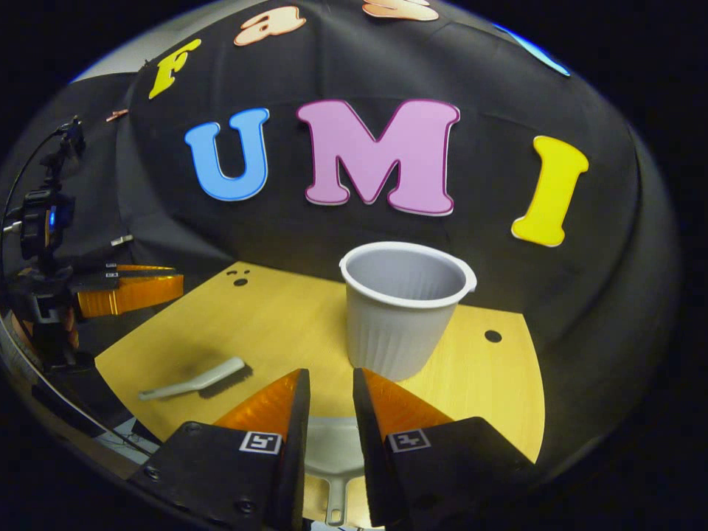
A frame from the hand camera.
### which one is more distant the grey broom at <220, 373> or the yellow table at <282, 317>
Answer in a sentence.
The yellow table is further.

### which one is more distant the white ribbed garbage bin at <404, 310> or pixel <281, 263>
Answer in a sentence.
Pixel <281, 263> is further.

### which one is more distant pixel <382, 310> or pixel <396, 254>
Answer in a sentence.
Pixel <396, 254> is further.

